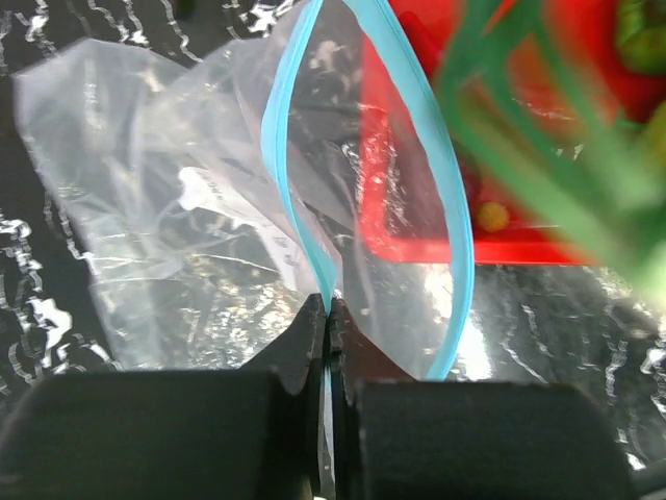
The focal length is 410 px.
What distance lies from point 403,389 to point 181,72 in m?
0.333

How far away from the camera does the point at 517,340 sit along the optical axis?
1.008 feet

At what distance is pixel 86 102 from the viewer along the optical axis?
313mm

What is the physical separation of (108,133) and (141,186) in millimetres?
49

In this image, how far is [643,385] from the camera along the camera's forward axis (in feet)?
0.998

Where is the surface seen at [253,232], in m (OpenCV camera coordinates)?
(-0.063, -0.016, 0.314)

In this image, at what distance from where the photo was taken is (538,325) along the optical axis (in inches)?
12.02

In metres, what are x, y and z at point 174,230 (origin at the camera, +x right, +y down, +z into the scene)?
(-0.125, -0.018, 0.317)

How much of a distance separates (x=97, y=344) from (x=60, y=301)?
0.045 metres

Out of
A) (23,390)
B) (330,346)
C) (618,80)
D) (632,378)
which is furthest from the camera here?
(23,390)

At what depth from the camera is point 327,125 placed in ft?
0.993

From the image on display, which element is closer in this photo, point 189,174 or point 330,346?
point 330,346

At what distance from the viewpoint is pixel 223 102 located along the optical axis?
30.6cm

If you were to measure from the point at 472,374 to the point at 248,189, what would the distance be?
0.224m

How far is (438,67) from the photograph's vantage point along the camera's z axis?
0.902 ft

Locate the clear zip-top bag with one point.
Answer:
(187, 240)

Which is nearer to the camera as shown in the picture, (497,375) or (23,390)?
(497,375)

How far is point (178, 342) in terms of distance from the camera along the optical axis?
12.78 inches
